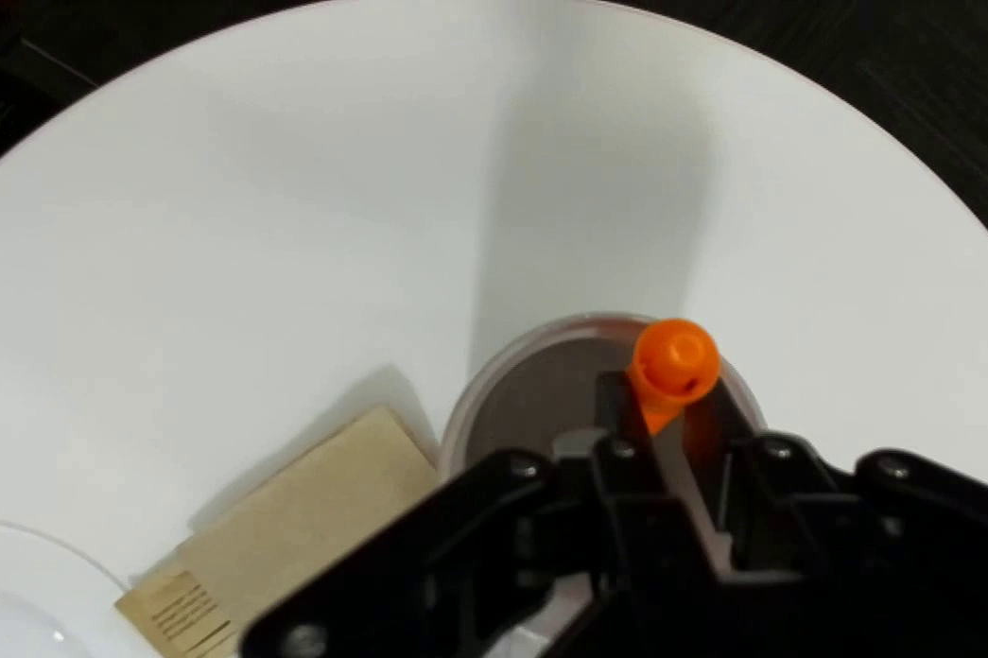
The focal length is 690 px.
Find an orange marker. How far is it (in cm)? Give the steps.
Pixel: (674, 360)
Edges: (635, 393), (709, 335)
Size in the image = √((709 - 635)² + (393 - 335)²) = 94 px
Actual size ≈ 2.1 cm
Distance = focal length · actual size / size in the image = 690 · 2.1 / 94 = 15.4 cm
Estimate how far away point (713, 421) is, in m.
0.144
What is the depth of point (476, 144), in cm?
30.2
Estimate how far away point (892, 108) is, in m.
1.147
